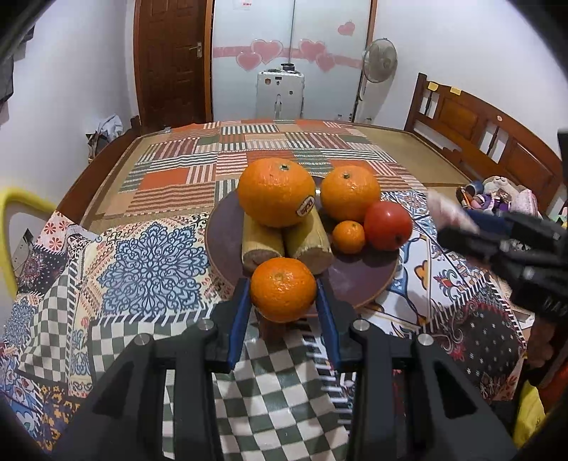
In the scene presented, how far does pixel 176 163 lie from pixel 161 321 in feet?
2.378

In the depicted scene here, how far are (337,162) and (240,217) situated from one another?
2.173 ft

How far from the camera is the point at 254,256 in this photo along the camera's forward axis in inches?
6.67

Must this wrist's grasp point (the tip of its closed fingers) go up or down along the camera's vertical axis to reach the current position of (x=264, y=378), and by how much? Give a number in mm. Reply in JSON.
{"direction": "down", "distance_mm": 72}

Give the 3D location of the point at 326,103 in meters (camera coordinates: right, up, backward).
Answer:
(0.416, 1.260, -1.896)

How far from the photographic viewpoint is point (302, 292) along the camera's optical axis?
107mm

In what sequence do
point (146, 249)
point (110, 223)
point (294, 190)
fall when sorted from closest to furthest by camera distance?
point (294, 190), point (146, 249), point (110, 223)

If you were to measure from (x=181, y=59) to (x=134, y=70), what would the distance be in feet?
1.958

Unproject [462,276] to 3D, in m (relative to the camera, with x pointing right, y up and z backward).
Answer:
(0.225, -0.060, -0.204)

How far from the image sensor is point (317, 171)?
0.730 metres

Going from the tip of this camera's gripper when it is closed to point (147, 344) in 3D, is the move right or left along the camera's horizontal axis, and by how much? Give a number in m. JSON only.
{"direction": "left", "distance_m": 0.050}

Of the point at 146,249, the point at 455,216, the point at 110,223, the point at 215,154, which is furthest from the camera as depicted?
the point at 215,154

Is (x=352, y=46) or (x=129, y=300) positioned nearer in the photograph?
(x=129, y=300)

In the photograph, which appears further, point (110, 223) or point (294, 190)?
point (110, 223)

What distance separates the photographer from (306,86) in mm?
1746

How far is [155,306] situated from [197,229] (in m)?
0.102

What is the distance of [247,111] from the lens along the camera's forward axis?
1822 millimetres

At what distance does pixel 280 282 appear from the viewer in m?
0.106

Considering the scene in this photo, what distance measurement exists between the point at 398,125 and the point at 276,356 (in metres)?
1.968

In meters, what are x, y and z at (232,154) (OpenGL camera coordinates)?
(-0.201, 0.288, -0.789)

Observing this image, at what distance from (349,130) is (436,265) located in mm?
1132

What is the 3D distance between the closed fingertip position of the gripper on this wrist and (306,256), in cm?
4.6

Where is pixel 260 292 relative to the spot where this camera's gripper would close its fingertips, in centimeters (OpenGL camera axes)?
(-1.2, 0.3, 2.4)

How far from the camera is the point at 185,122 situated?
2.198 meters

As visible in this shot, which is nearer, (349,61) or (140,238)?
(140,238)

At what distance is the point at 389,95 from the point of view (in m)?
1.528

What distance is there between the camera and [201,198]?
58.0cm
